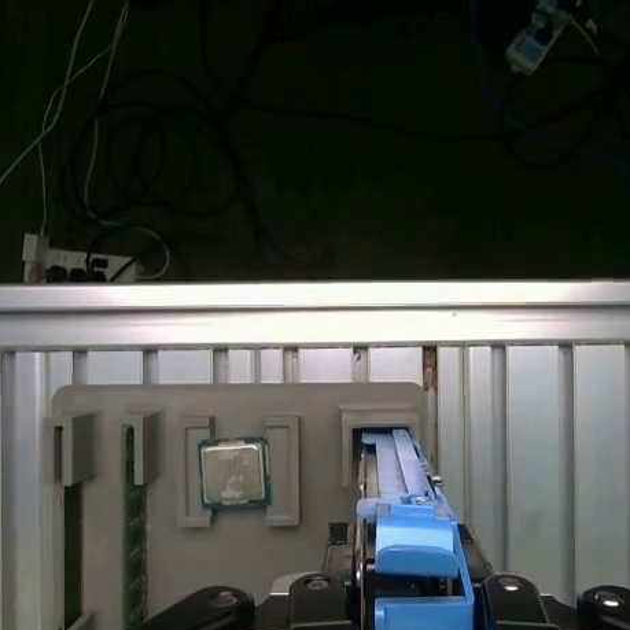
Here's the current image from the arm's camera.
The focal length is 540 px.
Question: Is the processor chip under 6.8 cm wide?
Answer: yep

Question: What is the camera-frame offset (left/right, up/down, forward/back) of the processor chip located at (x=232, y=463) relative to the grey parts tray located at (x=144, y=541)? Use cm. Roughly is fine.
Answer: right by 5 cm / up by 5 cm / back by 1 cm

